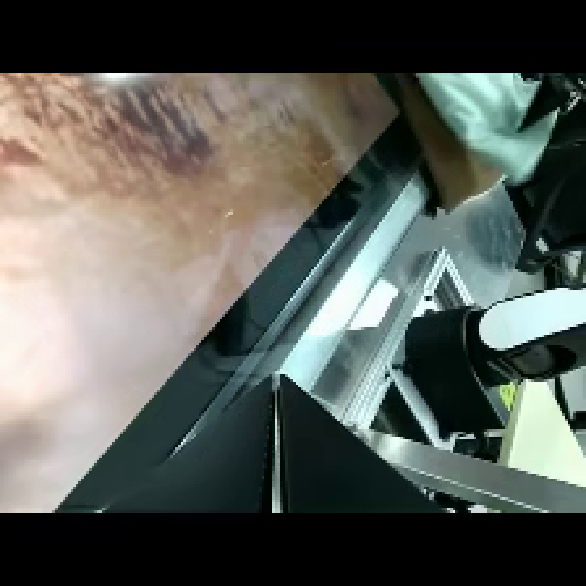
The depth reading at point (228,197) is 58.8 cm.
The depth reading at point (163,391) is 48.9 cm.
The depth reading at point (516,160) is 80.1 cm.
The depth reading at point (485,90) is 77.5 cm.
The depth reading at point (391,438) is 56.4 cm.
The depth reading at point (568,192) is 169.5 cm.
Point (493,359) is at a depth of 64.0 cm.
